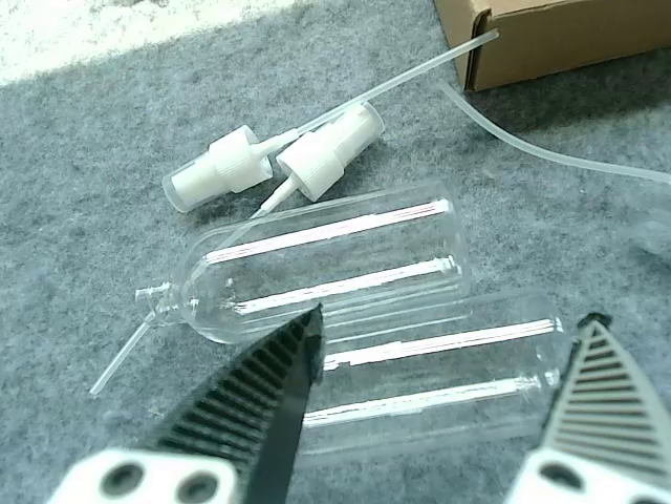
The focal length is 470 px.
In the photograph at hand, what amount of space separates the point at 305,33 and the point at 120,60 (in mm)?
94

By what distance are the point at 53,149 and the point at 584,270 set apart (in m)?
0.234

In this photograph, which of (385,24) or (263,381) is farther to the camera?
(385,24)

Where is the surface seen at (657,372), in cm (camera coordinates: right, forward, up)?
(10.5, 15.4, -3.9)

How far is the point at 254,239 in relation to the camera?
0.191 m

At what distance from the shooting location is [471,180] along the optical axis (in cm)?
18.6

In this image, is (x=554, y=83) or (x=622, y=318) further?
(x=554, y=83)

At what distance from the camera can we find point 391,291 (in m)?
0.177

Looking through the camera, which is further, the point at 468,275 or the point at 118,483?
the point at 468,275

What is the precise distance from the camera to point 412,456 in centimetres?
15.9

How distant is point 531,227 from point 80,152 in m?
0.200

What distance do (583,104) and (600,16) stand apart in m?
0.034

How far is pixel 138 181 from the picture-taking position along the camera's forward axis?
211 millimetres

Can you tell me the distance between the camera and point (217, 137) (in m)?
0.211

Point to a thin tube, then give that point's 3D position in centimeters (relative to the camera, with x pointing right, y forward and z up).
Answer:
(577, 162), at (9.2, 18.1, 3.4)

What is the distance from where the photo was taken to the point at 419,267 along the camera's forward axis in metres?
0.177

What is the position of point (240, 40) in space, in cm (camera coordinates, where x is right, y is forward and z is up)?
(-4.5, 22.7, 10.0)

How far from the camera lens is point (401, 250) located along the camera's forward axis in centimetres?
18.1
